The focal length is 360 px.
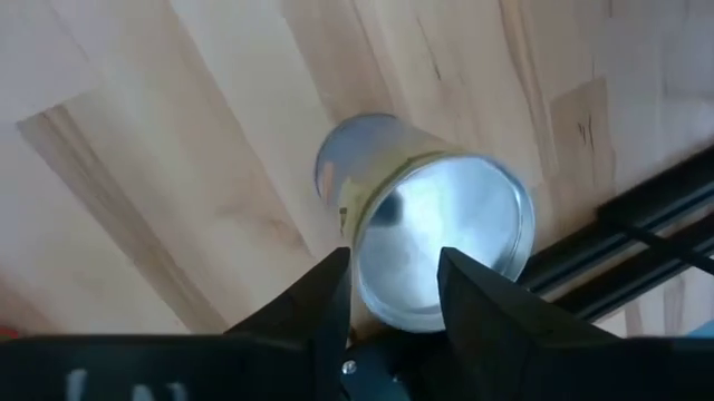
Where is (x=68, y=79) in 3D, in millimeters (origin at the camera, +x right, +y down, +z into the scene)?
(-121, -51, 148)

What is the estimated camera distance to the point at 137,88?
156mm

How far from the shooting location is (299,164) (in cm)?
18.7

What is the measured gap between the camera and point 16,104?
0.479 feet

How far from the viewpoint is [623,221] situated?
246 millimetres

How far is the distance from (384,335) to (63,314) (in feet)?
0.556

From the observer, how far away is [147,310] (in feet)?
0.616

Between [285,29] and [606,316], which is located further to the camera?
[606,316]

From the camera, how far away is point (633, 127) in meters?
0.244

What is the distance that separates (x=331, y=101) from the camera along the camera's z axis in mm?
181

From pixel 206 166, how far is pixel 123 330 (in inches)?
3.87

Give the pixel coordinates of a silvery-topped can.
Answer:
[430, 241]

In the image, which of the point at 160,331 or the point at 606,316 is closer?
the point at 160,331

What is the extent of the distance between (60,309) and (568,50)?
0.306m

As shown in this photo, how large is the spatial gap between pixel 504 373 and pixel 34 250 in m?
0.202

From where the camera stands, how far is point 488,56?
0.197 meters

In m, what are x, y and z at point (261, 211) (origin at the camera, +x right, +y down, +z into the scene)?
(-0.052, 0.004, 0.189)

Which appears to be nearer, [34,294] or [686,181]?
[34,294]
